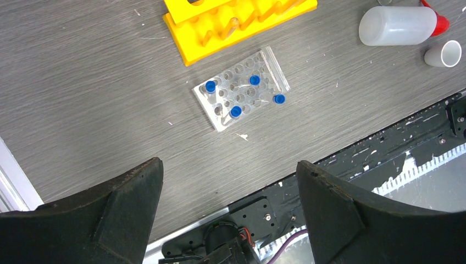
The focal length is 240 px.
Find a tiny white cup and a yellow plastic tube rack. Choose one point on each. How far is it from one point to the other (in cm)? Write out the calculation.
Tiny white cup: at (442, 56), depth ≈ 42.1 cm
Yellow plastic tube rack: at (209, 24), depth ≈ 34.8 cm
Difference in the image plane ≈ 41.0 cm
Depth difference = 42.1 - 34.8 = 7.3 cm
Distance = sqrt(difference in the image plane^2 + depth difference^2) = sqrt(41.0^2 + 7.3^2) = 41.6 cm
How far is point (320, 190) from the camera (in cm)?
10.7
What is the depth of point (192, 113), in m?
0.377
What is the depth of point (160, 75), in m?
0.358
